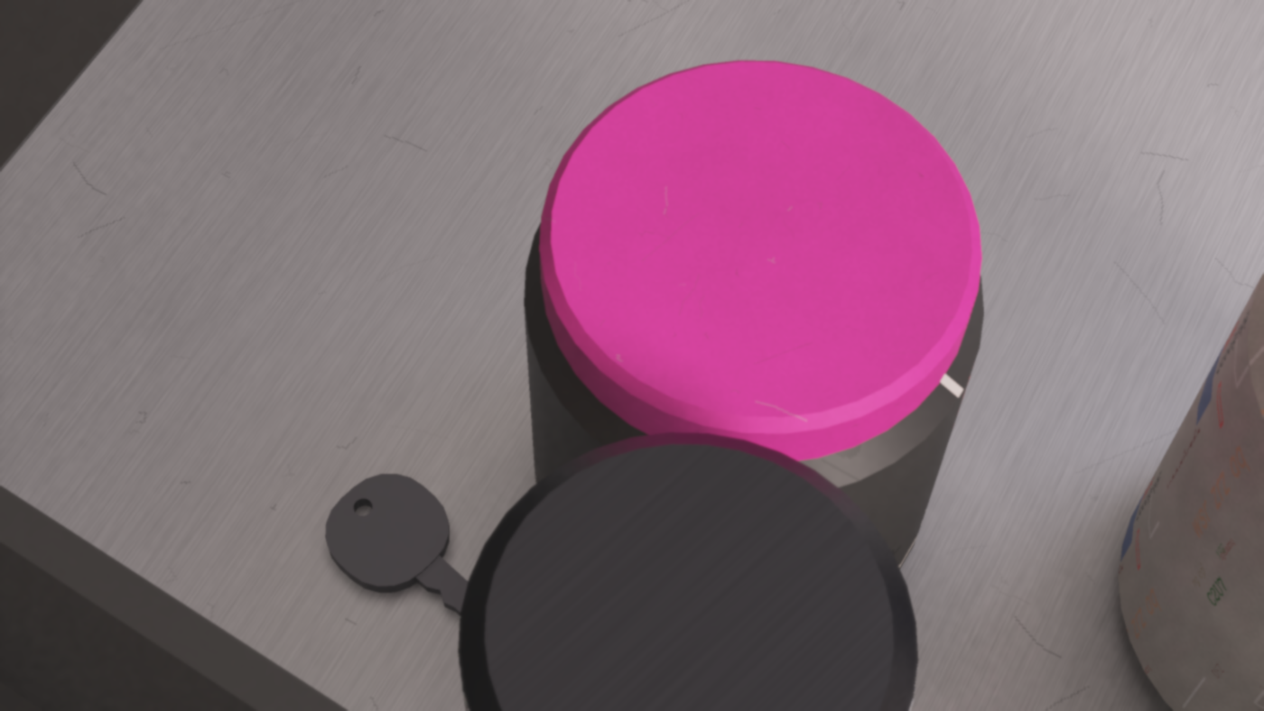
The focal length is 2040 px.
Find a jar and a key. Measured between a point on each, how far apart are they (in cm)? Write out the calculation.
Jar: pixel (759, 281), depth ~ 34.6 cm
Key: pixel (395, 539), depth ~ 42.4 cm
Gap in the image plane ~ 8.7 cm
Depth gap = 42.4 - 34.6 = 7.8 cm
Distance = sqrt(gap in the image plane**2 + depth gap**2) = sqrt(8.7**2 + 7.8**2) = 11.7 cm
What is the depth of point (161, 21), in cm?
49.4
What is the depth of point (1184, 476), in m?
0.372
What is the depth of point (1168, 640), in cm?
39.3
